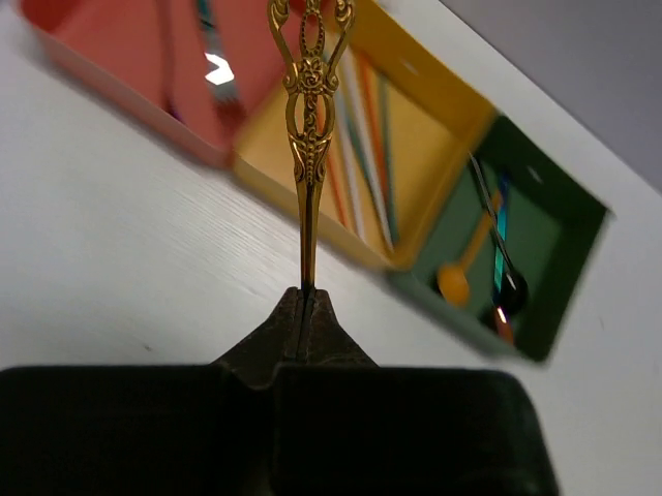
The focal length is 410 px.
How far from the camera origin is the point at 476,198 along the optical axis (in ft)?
1.53

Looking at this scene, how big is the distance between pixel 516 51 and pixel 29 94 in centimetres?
51.7

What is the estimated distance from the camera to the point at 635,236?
1.786ft

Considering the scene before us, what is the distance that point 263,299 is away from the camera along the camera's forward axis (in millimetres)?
380

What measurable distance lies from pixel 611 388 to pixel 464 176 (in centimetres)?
33.0

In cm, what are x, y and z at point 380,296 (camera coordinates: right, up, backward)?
(5.8, -4.5, -41.8)

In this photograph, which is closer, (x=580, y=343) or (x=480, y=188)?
(x=480, y=188)

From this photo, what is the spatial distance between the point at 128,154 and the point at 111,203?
4.6cm

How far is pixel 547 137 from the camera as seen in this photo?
51.1 cm

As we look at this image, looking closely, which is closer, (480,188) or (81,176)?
(81,176)

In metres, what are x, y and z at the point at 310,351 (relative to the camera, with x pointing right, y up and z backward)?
(-0.003, -0.021, -0.087)

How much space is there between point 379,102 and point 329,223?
0.17m

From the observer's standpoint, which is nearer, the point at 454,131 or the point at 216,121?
the point at 216,121

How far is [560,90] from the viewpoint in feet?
1.66

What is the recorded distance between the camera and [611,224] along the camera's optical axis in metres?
0.53

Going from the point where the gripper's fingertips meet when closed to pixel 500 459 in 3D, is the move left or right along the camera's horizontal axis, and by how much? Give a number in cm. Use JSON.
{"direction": "right", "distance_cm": 1.8}

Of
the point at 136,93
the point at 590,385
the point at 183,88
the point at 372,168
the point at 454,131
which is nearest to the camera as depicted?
the point at 136,93

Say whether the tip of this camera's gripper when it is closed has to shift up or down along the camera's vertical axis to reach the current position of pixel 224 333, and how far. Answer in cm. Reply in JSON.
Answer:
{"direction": "down", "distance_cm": 5.7}

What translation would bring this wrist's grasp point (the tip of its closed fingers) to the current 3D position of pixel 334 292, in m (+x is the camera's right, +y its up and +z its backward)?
(0.017, -0.024, -0.253)

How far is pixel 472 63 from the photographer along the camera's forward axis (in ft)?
1.59

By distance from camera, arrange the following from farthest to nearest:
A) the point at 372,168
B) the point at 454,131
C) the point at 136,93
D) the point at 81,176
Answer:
the point at 454,131 > the point at 372,168 > the point at 81,176 > the point at 136,93

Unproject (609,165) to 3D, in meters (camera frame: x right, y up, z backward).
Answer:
(0.387, 0.116, -0.542)

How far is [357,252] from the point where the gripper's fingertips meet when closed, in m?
0.24

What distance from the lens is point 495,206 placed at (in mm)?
470

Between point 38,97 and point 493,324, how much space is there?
492 millimetres

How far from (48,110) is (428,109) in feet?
1.22

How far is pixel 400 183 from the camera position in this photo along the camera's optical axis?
0.44 metres
